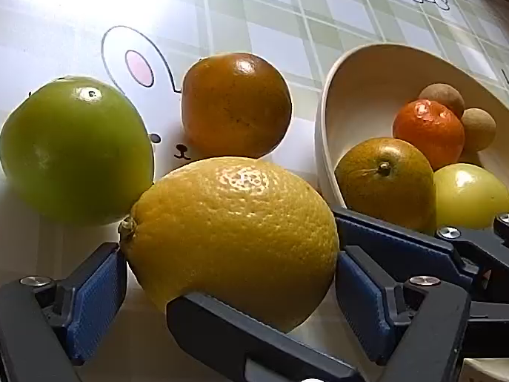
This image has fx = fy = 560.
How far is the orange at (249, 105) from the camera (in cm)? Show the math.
Real span ~ 4.2 cm
Opposite edges: (181, 105), (292, 105)
Span in pixels = 292 - 181 = 111 px
Distance = focal length * real span / span in pixels = 560 * 4.2 / 111 = 21.2 cm
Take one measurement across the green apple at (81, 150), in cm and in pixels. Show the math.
Real span ~ 4.3 cm
Opposite edges: (27, 205), (130, 101)
Span in pixels = sqrt((130 - 27)**2 + (205 - 101)**2) = 146 px
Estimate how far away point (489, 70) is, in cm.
40.5
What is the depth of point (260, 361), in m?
0.113
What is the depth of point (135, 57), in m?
0.237
